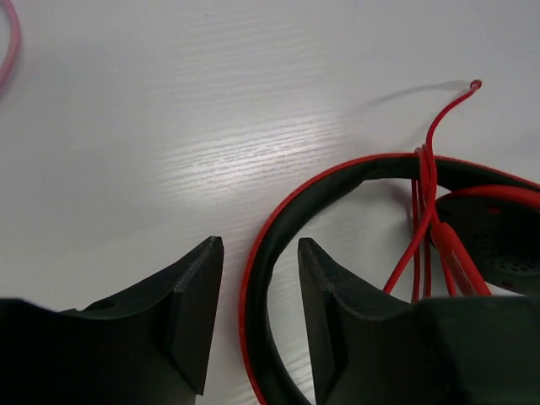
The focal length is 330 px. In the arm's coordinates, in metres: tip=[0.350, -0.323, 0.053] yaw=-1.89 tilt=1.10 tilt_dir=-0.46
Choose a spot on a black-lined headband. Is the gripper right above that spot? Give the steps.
Black-lined headband: at (278, 231)
Spot straight below the gripper: (251, 246)
Offset right in the picture ≈ 0.014 m
Offset up in the picture ≈ 0.008 m
Picture right, in the arm's axes = (cos(yaw), sin(yaw)) = (cos(-1.89), sin(-1.89)) = (-0.314, -0.949)
Picture up, in the arm's axes = (-sin(yaw), cos(yaw)) = (0.949, -0.314)
Move = offset right × picture right + offset up × picture up = 0.014 × (-0.314, -0.949) + 0.008 × (0.949, -0.314) = (0.003, -0.016) m
Goal = tip + move = (0.350, -0.323) + (0.003, -0.016) = (0.353, -0.339) m
Length of the move = √(0.003² + (-0.016)²) = 0.016 m
Lined up (within 0.02 m)? 0.016 < 0.02, so yes
